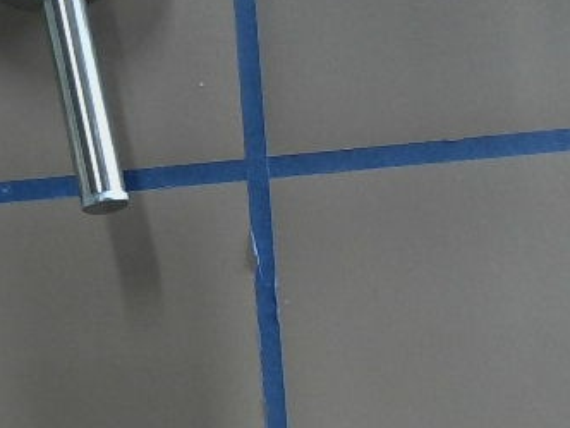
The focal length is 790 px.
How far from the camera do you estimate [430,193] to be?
1.181 feet

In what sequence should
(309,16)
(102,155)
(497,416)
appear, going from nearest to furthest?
(102,155), (497,416), (309,16)

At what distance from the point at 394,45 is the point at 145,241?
5.67 inches

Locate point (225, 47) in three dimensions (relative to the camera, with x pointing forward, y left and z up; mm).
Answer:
(371, 27, 76)

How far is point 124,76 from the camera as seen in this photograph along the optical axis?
37.2cm

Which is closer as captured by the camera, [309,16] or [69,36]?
[69,36]

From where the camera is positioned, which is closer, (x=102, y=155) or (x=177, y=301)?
(x=102, y=155)

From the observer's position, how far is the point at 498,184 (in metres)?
0.359

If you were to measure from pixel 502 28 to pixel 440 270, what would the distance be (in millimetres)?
112

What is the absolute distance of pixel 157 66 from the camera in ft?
1.220

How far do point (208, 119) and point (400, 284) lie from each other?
0.379 ft

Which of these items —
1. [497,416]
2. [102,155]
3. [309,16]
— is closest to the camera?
[102,155]

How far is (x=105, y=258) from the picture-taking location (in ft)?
1.196

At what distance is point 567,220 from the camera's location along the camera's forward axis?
0.355 m

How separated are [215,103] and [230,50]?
0.083ft

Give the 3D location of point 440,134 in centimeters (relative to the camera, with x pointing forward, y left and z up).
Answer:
(36.2, -7.0, 3.5)

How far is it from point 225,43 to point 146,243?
0.098 metres

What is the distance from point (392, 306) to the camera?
356 mm

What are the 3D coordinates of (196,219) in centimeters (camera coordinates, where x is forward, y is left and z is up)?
(36.4, 4.1, -0.2)

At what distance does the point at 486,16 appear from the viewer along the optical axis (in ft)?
1.202

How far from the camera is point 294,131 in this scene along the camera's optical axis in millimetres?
366

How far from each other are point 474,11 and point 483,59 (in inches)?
0.87

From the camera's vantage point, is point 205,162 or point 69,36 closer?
point 69,36
